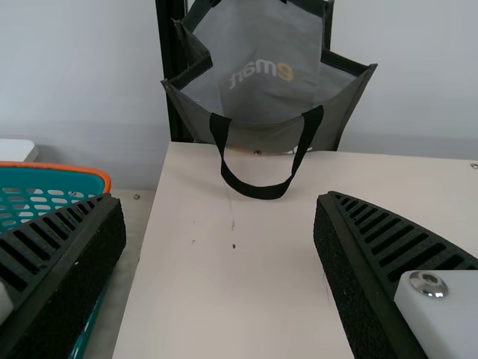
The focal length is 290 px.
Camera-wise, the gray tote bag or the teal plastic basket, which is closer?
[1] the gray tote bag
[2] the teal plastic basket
[2]
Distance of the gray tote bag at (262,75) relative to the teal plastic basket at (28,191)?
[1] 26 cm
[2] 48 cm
[2]
